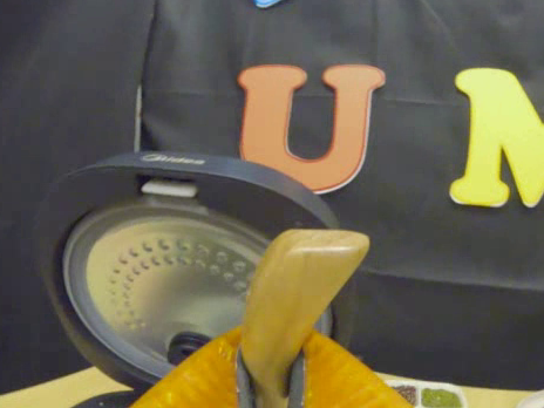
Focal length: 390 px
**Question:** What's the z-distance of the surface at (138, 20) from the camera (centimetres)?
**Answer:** About 76.7 centimetres

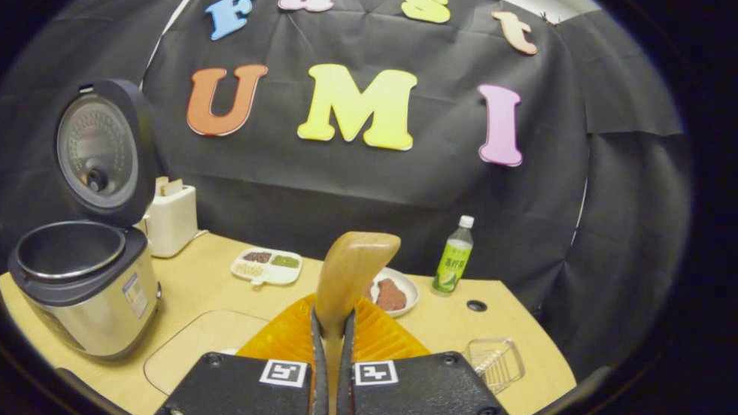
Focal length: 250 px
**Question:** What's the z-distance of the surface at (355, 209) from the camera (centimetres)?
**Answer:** About 69.6 centimetres

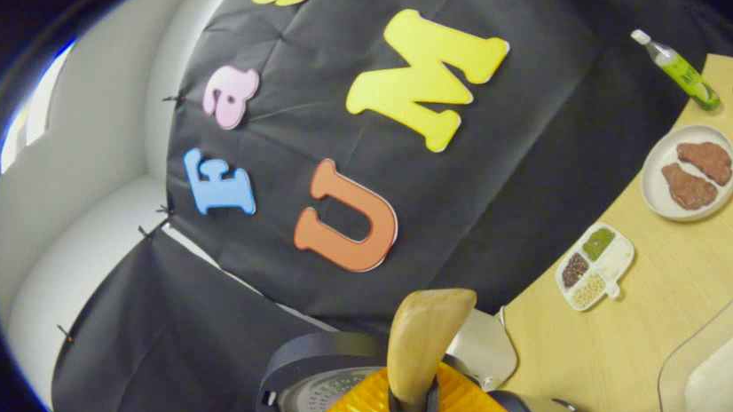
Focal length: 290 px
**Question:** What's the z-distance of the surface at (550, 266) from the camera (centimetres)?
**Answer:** About 56.7 centimetres

